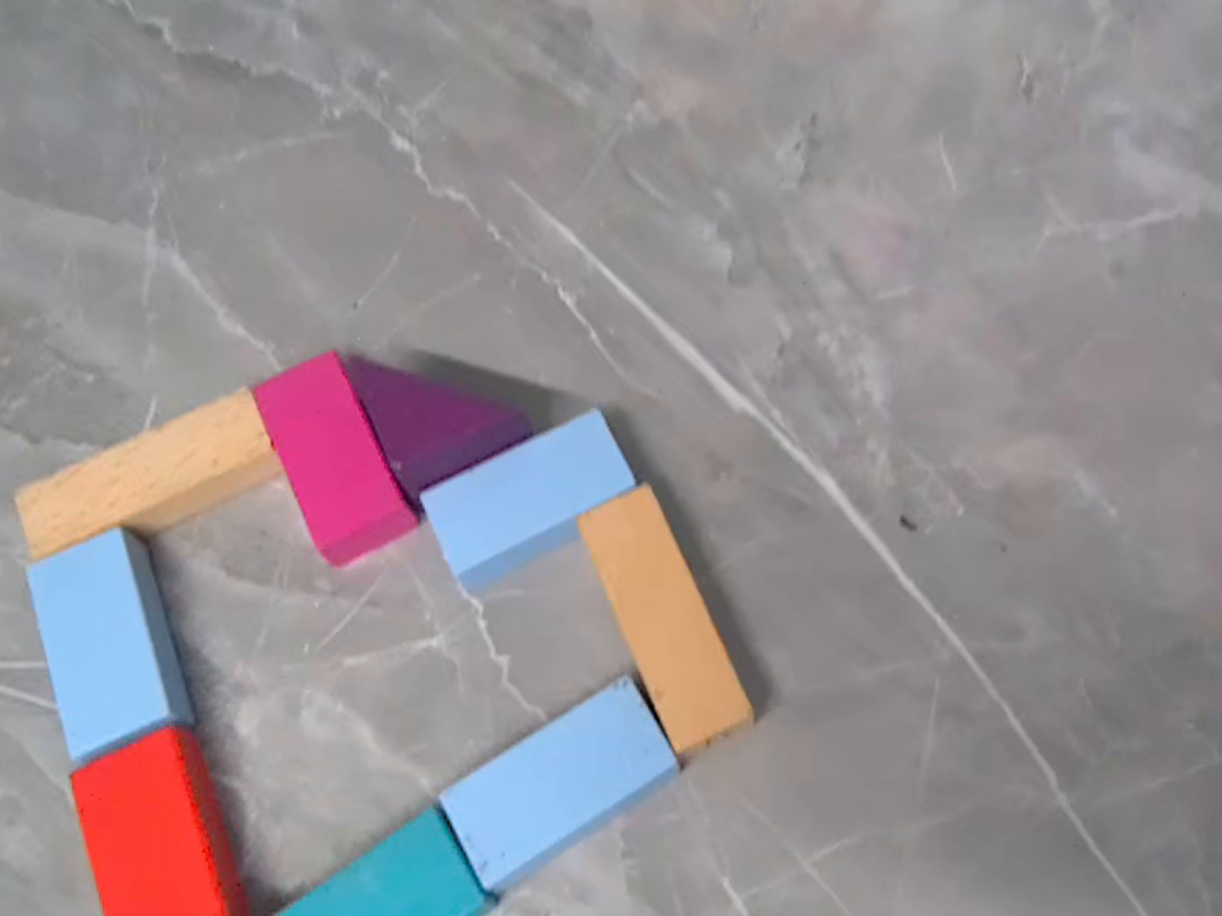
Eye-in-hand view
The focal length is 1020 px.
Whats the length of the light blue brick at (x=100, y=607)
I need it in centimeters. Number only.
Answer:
6.0
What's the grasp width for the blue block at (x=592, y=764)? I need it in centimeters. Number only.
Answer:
3.0
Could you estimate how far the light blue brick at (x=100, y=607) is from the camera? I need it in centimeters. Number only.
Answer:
30.0
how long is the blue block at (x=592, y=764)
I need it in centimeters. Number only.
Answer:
6.2
